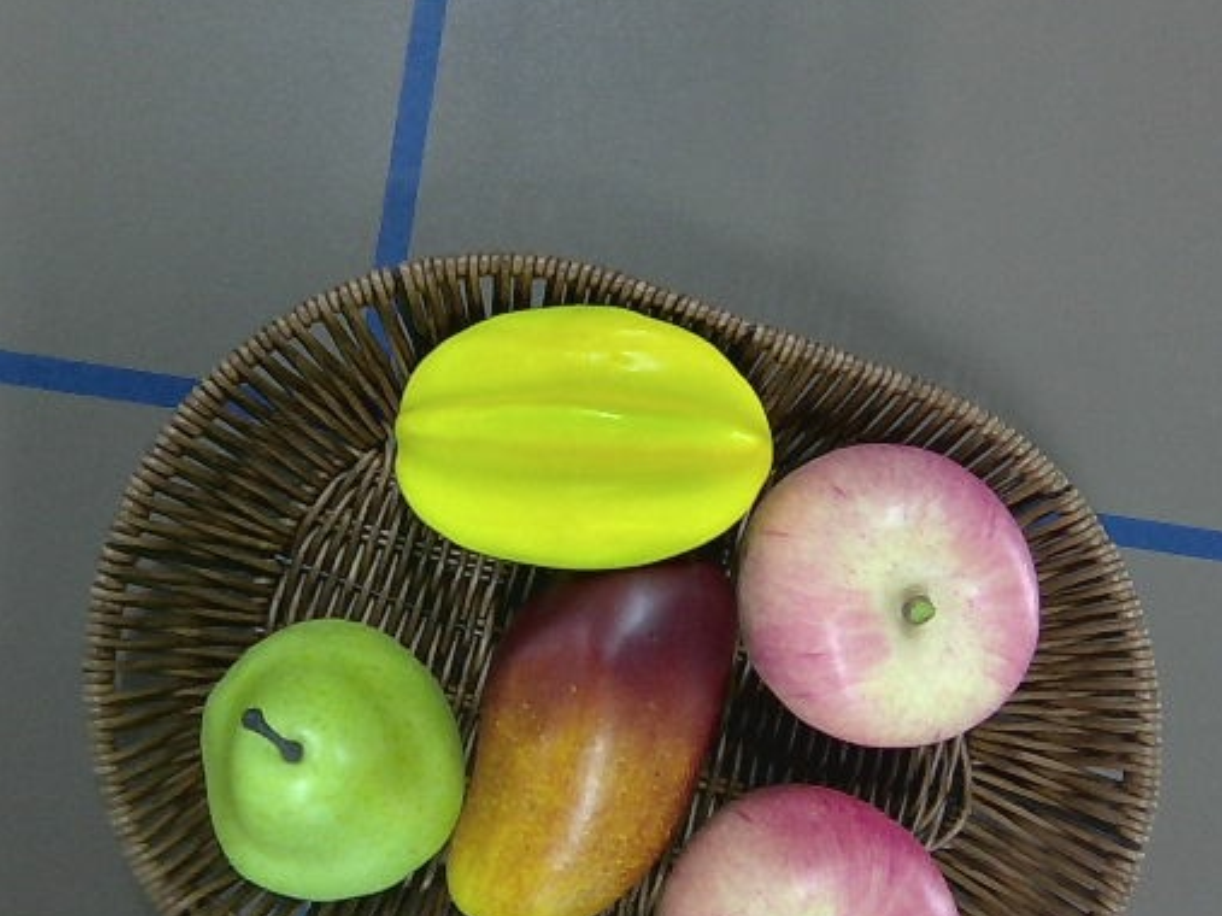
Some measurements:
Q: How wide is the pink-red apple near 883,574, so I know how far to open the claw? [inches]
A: 3
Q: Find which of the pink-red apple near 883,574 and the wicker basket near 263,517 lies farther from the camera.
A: wicker basket
